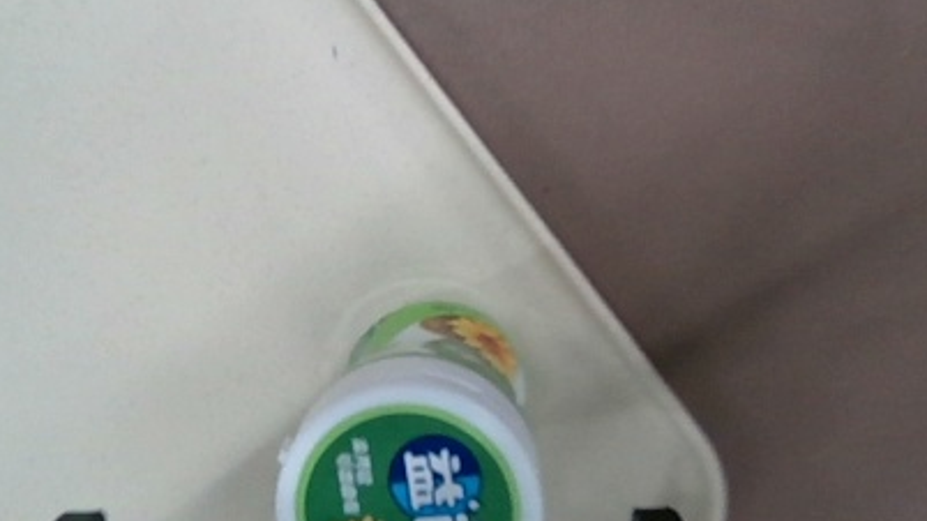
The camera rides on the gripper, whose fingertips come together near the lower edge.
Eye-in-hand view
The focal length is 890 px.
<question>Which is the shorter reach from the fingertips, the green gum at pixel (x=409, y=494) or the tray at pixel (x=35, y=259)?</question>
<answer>green gum</answer>
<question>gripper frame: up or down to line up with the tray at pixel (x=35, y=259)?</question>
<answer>up</answer>
